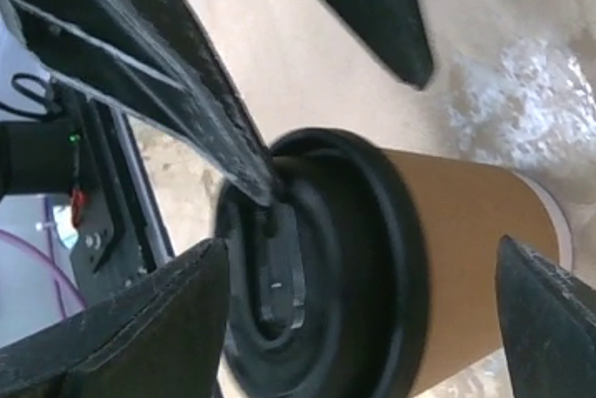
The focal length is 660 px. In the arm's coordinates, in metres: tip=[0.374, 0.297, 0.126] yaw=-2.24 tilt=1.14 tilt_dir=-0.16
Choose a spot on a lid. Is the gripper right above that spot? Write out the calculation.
Lid: at (328, 263)
Where the gripper would land: (408, 248)
Offset right in the picture ≈ -0.011 m
Offset up in the picture ≈ -0.004 m
Picture right, in the arm's axes = (cos(yaw), sin(yaw)) = (cos(-2.24), sin(-2.24)) = (-0.620, -0.784)
Picture up, in the arm's axes = (-sin(yaw), cos(yaw)) = (0.784, -0.620)
Move = offset right × picture right + offset up × picture up = -0.011 × (-0.620, -0.784) + (-0.004) × (0.784, -0.620) = (0.004, 0.011) m
Target = tip + move = (0.374, 0.297) + (0.004, 0.011) = (0.378, 0.308) m
Distance to move = √(0.004² + 0.011²) = 0.012 m
Lined up (within 0.02 m)? 0.012 < 0.02, so yes
